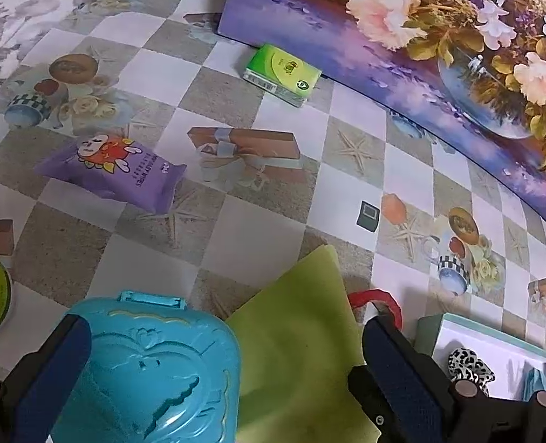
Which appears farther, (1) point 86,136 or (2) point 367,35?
(2) point 367,35

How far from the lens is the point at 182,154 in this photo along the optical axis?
255 mm

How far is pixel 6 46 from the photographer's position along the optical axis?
0.239 m

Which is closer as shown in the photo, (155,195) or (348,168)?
(155,195)

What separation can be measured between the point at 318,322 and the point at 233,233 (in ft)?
0.312

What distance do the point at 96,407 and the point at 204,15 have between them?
1.281ft

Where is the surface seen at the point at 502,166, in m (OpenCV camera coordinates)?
(0.317, -0.074, 0.370)

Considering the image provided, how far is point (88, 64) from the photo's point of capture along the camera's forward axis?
26.0 centimetres

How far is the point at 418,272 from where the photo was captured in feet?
0.935

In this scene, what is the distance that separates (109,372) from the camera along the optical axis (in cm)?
11.0

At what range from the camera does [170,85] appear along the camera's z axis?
0.276 meters

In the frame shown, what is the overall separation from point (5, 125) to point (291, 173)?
0.261 m

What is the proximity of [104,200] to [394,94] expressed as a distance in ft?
1.038

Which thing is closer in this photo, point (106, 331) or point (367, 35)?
point (106, 331)

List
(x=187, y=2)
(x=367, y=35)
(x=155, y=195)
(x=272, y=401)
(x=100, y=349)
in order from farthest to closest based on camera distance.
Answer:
1. (x=187, y=2)
2. (x=367, y=35)
3. (x=155, y=195)
4. (x=272, y=401)
5. (x=100, y=349)

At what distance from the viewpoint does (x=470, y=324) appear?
253 mm

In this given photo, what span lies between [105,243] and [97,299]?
0.096 m

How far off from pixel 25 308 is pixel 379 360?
0.218m

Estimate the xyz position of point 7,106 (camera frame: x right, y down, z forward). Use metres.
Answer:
(-0.240, -0.110, 0.218)

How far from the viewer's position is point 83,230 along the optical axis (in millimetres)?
208

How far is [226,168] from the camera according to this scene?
0.262m

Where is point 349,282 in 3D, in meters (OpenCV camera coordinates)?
(0.062, 0.048, 0.259)

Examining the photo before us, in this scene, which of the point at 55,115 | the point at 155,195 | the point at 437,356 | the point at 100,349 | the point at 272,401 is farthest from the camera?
the point at 437,356
